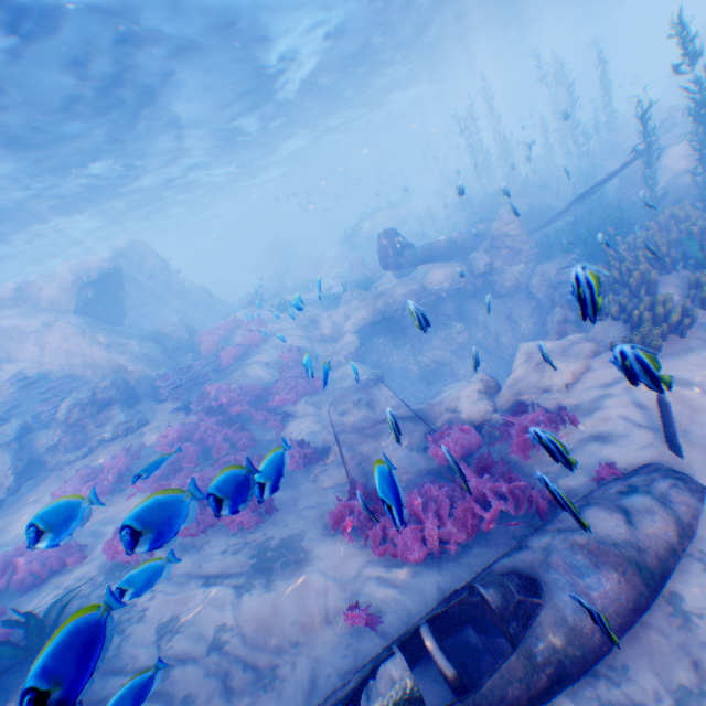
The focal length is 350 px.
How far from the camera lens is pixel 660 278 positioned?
8.53 metres

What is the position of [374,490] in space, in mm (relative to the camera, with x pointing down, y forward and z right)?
(2722, 6996, 426)

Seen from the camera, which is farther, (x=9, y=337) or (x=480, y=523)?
(x=9, y=337)

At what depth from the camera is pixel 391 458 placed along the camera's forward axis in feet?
25.4

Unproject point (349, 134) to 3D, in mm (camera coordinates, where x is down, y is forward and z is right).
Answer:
(-27681, 44625, -488)

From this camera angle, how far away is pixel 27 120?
41.7 ft

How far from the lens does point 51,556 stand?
7.56 m

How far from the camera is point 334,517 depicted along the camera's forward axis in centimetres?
677

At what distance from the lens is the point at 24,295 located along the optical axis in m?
17.7

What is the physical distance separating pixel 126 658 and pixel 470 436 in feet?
22.0

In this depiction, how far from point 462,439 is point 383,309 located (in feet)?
36.6

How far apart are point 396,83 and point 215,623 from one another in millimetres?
39953

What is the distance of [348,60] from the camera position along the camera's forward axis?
21.7m

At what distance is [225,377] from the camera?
15.6 metres

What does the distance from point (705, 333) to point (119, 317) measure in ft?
78.2

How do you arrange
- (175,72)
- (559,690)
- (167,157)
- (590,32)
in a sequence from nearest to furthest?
(559,690)
(175,72)
(167,157)
(590,32)

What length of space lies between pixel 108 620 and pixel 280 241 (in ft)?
151

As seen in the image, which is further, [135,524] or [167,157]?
[167,157]

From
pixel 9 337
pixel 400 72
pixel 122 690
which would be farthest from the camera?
pixel 400 72

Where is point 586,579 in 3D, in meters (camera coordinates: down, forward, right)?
(2.61, 4.07, 2.69)

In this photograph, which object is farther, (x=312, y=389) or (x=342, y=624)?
(x=312, y=389)

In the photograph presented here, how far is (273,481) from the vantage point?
3426 mm

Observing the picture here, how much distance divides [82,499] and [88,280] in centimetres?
1829
